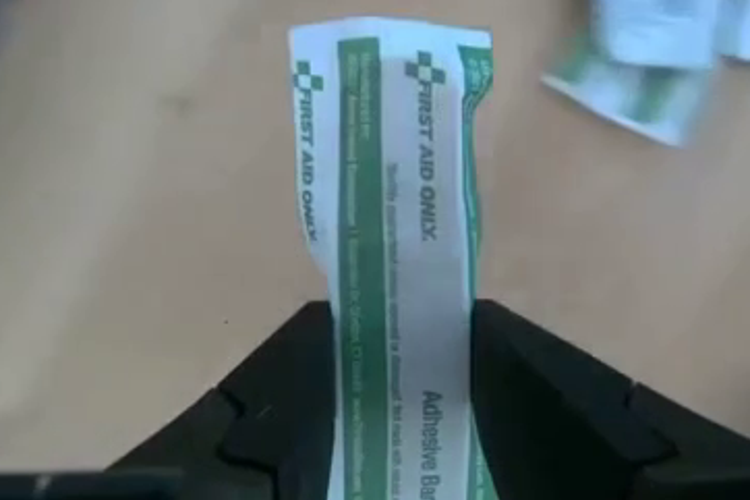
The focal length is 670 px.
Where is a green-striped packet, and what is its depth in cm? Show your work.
Location: (647, 98)
Edges: (556, 69), (701, 110)
Apparent size = √((701 − 556)² + (110 − 69)²) = 151 px
Physical size ≈ 3.7 cm
Depth = focal length × physical size ÷ apparent size = 670 × 3.7 ÷ 151 = 16.4 cm
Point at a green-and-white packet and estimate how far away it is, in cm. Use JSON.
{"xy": [394, 75], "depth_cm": 10.0}
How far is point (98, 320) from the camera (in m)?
0.170
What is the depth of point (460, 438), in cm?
10.8
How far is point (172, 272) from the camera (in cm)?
16.9
